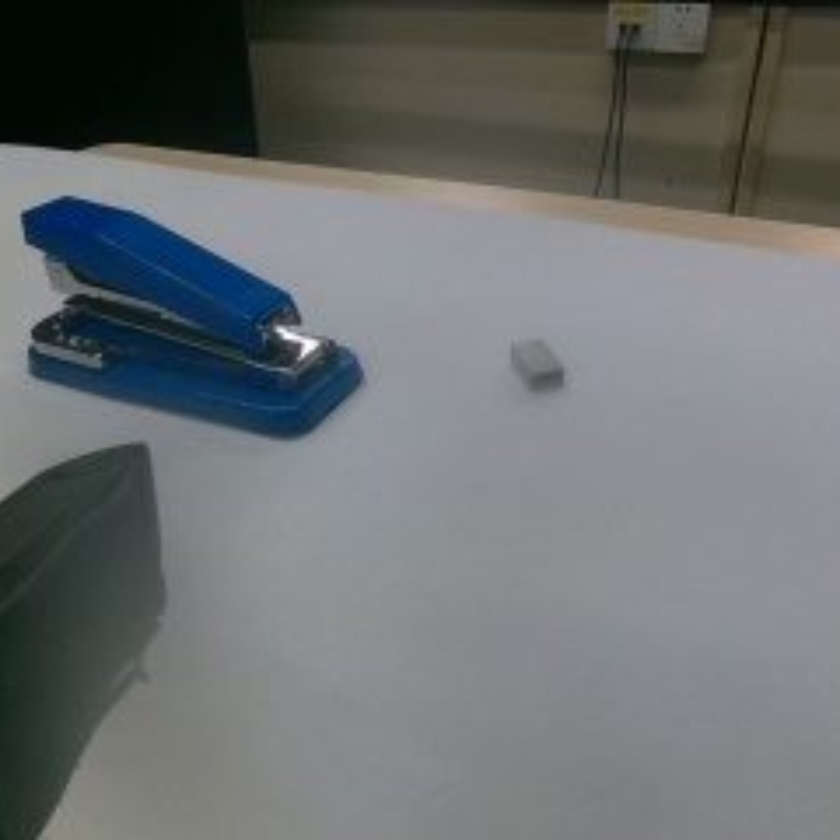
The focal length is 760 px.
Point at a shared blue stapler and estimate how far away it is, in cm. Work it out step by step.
Position in the image: (169, 337)
Edge pixels: (164, 406), (203, 250)
Size in the image = √((203 − 164)² + (406 − 250)²) = 161 px
True size ≈ 5.8 cm
Depth = focal length × true size / size in the image = 760 × 5.8 / 161 = 27.4 cm
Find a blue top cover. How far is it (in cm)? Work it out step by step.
Position in the image: (134, 257)
Edge pixels: (143, 299), (174, 236)
Size in the image = √((174 − 143)² + (299 − 236)²) = 70 px
True size ≈ 2.6 cm
Depth = focal length × true size / size in the image = 760 × 2.6 / 70 = 28.2 cm
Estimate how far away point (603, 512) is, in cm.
22.4
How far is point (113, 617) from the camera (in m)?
0.08
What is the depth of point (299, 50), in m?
1.57
